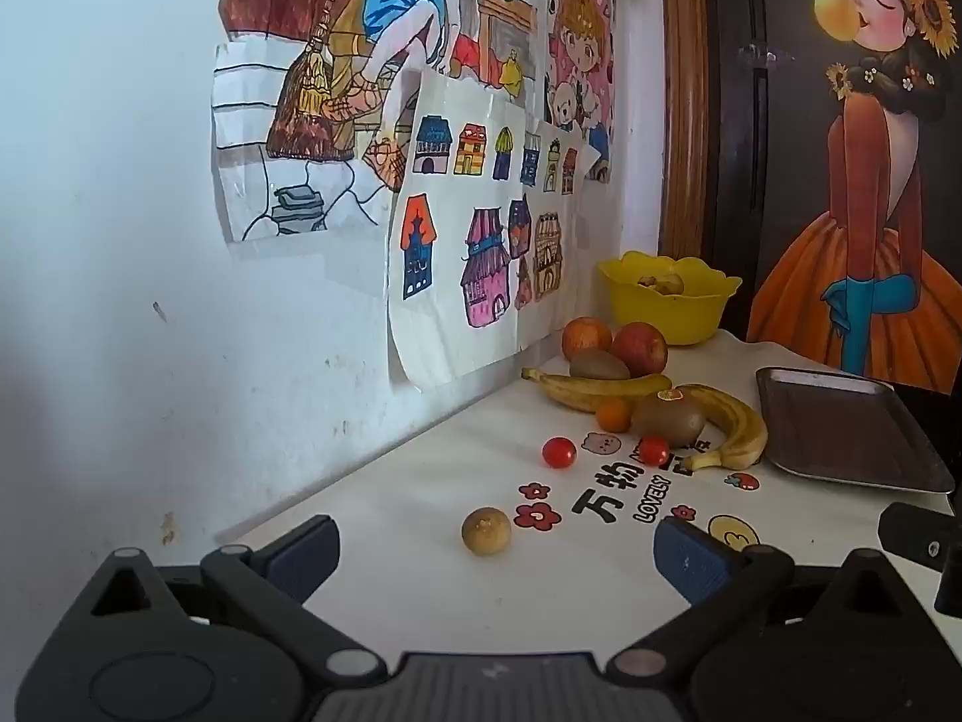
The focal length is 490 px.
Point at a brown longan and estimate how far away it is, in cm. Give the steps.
Position in the image: (487, 529)
Edges: (461, 534), (511, 528)
Apparent size = sqrt((511 - 461)^2 + (534 - 528)^2) = 50 px
Real size ≈ 3.0 cm
Distance = focal length * real size / apparent size = 490 * 3.0 / 50 = 29.4 cm
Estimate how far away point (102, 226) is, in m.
0.165
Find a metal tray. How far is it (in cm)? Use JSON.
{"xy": [845, 432], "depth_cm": 44.8}
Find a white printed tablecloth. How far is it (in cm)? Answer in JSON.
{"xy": [427, 577], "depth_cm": 27.0}
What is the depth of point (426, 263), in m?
0.390
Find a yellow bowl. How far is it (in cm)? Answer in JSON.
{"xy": [665, 312], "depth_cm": 65.5}
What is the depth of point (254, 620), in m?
0.067
